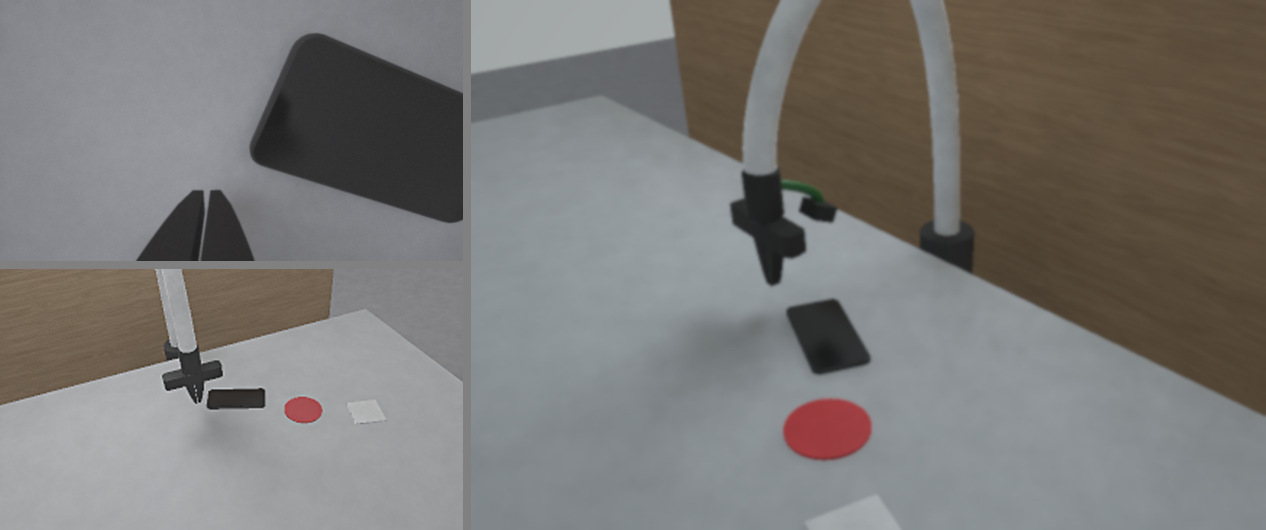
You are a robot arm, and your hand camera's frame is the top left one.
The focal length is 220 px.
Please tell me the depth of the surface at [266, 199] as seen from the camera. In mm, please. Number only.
150
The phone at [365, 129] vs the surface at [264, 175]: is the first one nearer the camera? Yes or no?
yes
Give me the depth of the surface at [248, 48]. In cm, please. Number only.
11.2
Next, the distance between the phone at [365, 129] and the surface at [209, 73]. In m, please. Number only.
0.092
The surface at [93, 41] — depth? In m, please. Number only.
0.110
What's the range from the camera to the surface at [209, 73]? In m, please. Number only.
0.117
